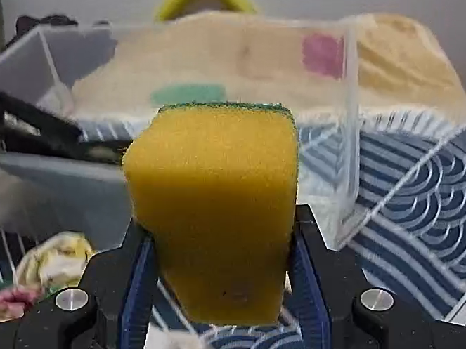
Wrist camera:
**Question:** More than 4.8 centimeters wide: is that true of the yellow sponge seen at x=209, y=172? Reply YES or NO.
**Answer:** NO

**Question:** depth from camera for the box seen at x=295, y=61
In cm, please. Just the number.
**Answer:** 75.6

**Question:** Q: distance between the yellow sponge seen at x=209, y=172 and the box seen at x=295, y=61? In cm, please. Just the number.
**Answer:** 68.4

